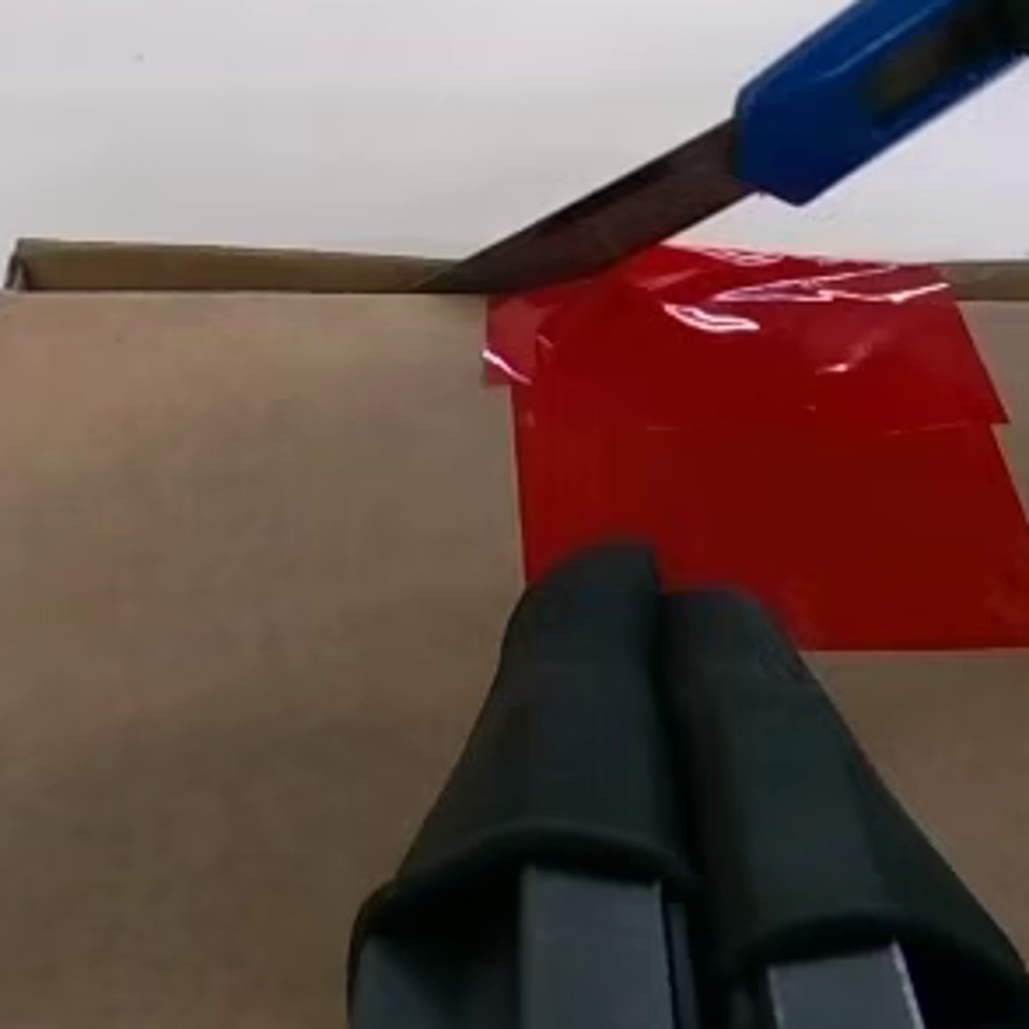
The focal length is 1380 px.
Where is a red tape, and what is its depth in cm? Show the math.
Position in the image: (778, 449)
Endpoints: (516, 448), (1002, 448)
Apparent size = 1002 - 516 = 486 px
Real size: about 4.9 cm
Depth = focal length * real size / apparent size = 1380 * 4.9 / 486 = 13.9 cm
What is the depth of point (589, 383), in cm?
14.2
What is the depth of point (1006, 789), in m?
0.114
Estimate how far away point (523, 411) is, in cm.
13.8
